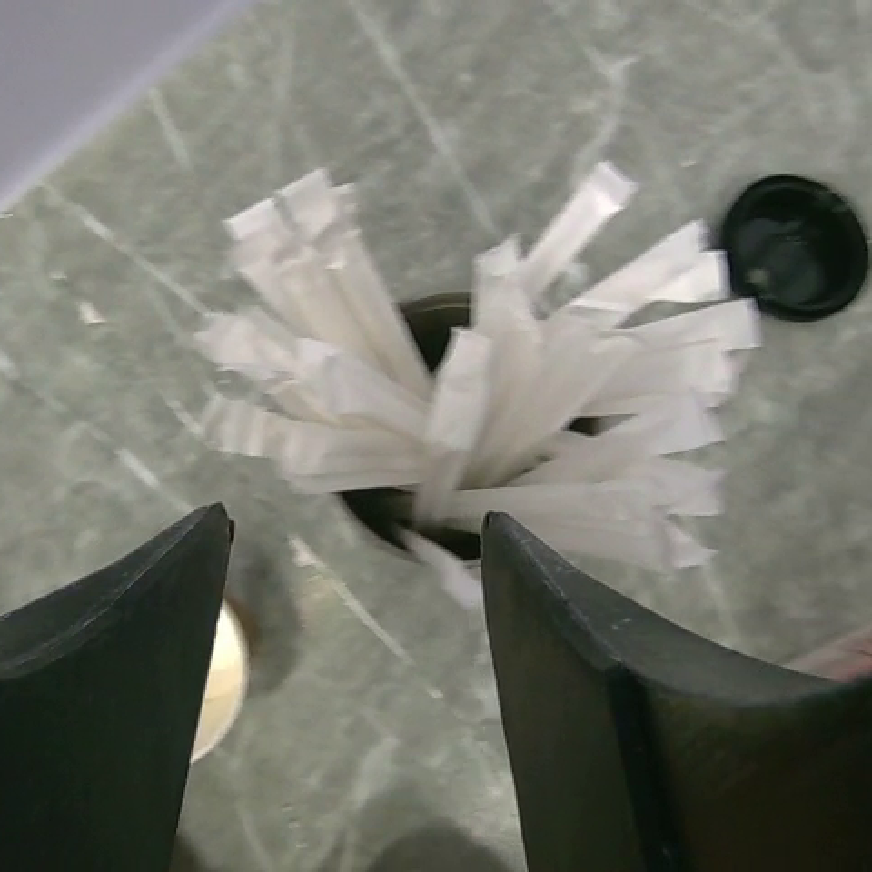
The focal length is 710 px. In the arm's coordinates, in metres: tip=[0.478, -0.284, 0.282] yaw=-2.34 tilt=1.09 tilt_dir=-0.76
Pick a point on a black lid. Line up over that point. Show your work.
Black lid: pixel (792, 240)
Where the gripper would land: (380, 567)
Offset right in the picture ≈ 0.247 m
Offset up in the picture ≈ 0.198 m
Picture right, in the arm's axes = (cos(yaw), sin(yaw)) = (cos(-2.34), sin(-2.34)) = (-0.696, -0.718)
Picture up, in the arm's axes = (-sin(yaw), cos(yaw)) = (0.718, -0.696)
Move = offset right · picture right + offset up · picture up = 0.247 · (-0.696, -0.718) + 0.198 · (0.718, -0.696) = (-0.030, -0.315) m
New position = tip + move = (0.478, -0.284) + (-0.030, -0.315) = (0.448, -0.599) m
Distance to move = √((-0.030)² + (-0.315)²) = 0.316 m
Lined up before the move (within 0.02 m)? 0.316 ≥ 0.02, so no
